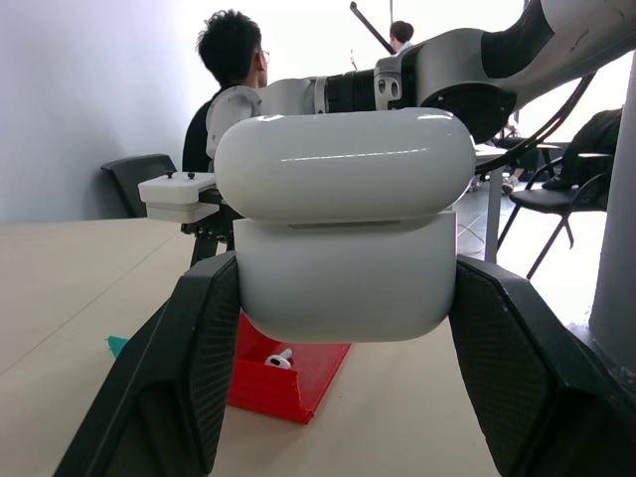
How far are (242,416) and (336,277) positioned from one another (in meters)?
0.207

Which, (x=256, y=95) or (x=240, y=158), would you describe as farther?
(x=256, y=95)

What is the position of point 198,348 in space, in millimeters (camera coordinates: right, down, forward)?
(-19, 18, 63)

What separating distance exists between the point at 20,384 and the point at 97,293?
173 mm

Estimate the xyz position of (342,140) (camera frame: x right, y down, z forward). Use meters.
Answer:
(0.005, -0.020, 0.077)

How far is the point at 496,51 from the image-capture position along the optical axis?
0.261 m

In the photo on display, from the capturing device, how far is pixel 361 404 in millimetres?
262

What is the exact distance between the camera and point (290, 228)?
8.6 centimetres

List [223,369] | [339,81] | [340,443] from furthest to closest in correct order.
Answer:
[339,81], [340,443], [223,369]

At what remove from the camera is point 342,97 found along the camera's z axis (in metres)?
0.311

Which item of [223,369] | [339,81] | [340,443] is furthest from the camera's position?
[339,81]

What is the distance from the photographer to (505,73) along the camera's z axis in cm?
26.4

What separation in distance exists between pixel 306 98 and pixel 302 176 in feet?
0.847

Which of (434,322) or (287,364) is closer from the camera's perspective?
(434,322)

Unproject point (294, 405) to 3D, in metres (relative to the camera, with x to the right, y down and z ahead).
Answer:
(-0.013, 0.099, 0.231)

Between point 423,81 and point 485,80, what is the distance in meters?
0.043

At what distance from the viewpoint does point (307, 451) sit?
226mm

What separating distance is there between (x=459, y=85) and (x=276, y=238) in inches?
9.50

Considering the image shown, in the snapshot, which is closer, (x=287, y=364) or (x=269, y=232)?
(x=269, y=232)

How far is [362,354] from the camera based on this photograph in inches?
12.39

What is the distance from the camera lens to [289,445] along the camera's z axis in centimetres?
23.1

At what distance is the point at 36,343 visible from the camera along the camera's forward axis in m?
0.362

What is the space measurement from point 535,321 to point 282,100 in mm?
286
